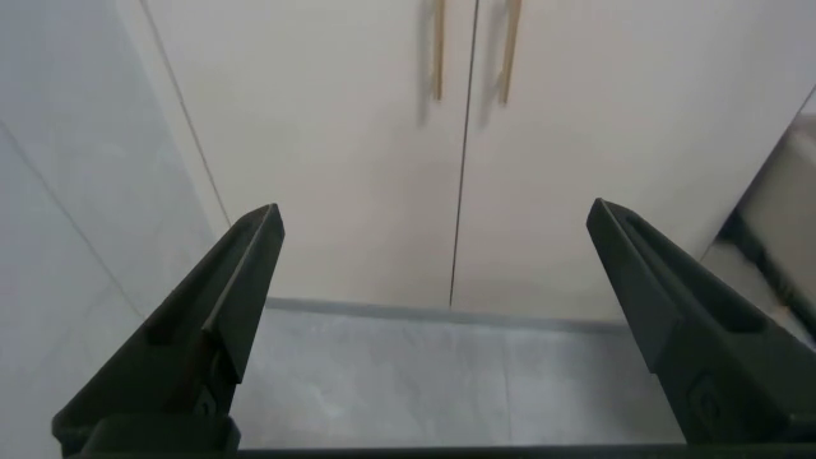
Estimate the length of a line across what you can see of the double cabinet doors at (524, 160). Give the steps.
Real size ≈ 78.3 cm
Edges: (205, 160), (763, 160)
Size in pixels = 763 − 205 = 558 px
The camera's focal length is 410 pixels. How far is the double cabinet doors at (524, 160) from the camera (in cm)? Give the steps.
Distance = focal length × real size ÷ size in pixels = 410 × 78.3 ÷ 558 = 57.5 cm
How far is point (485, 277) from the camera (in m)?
0.748
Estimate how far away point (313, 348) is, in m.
0.876
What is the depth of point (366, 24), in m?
0.475
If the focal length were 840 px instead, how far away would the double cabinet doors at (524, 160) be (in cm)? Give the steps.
Distance = focal length × real size ÷ size in pixels = 840 × 78.3 ÷ 558 = 117.9 cm
